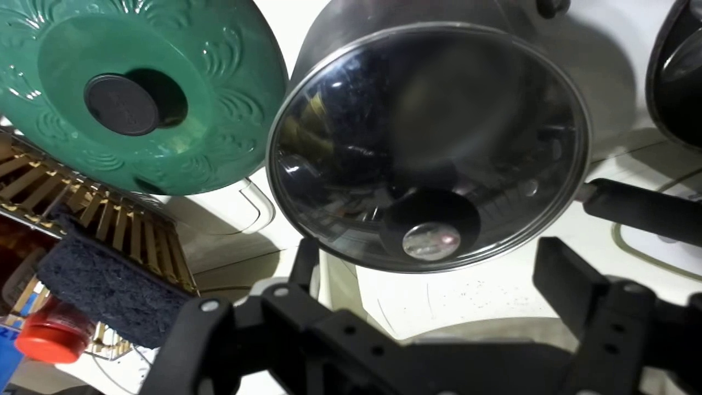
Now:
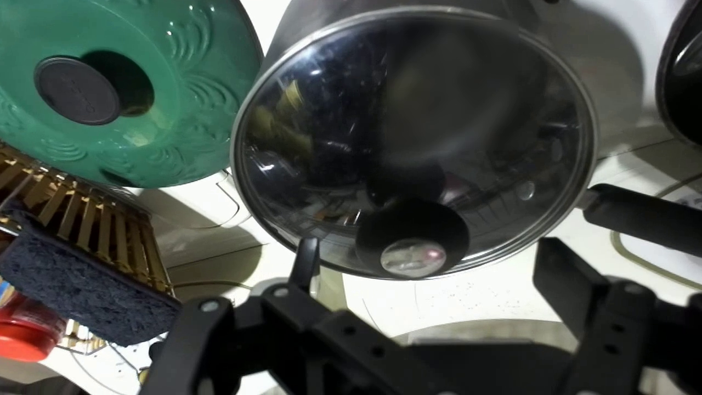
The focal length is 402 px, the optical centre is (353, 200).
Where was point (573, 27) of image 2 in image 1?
[568, 39]
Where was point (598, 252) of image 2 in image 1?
[598, 249]
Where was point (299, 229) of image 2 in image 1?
[319, 225]
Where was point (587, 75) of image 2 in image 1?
[583, 83]
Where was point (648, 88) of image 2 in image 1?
[639, 94]
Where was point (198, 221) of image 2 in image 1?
[221, 227]
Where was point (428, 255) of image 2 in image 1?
[443, 241]
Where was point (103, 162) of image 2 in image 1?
[137, 171]
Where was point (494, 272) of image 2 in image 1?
[502, 269]
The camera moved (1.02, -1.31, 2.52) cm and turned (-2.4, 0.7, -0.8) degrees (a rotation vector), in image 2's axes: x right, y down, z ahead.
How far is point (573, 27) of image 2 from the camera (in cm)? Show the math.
Match in image 1: (568, 39)
Lens distortion: small
Corrected for the turn = (568, 39) rotated by (2.4, -0.7, 0.8) degrees = (568, 23)
Disparity in x = 568 - 573 = -5 px, too small to triangulate
Estimated depth ≈ 27.2 cm
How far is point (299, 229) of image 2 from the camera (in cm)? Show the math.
Match in image 1: (319, 225)
Lens distortion: small
Corrected for the turn = (319, 225) rotated by (2.4, -0.7, 0.8) degrees = (314, 208)
Disparity in y = 208 - 229 = -21 px
Pixels from centre = 208 - 200 = 8 px
Depth = (focal length × move down - pixels from centre × move ahead) / disparity = (402 × (-1.31) - 8 × 2.52) / (-21) = (-526.62 - 20.16) / (-21) = -546.78 / (-21) = 26.0 cm
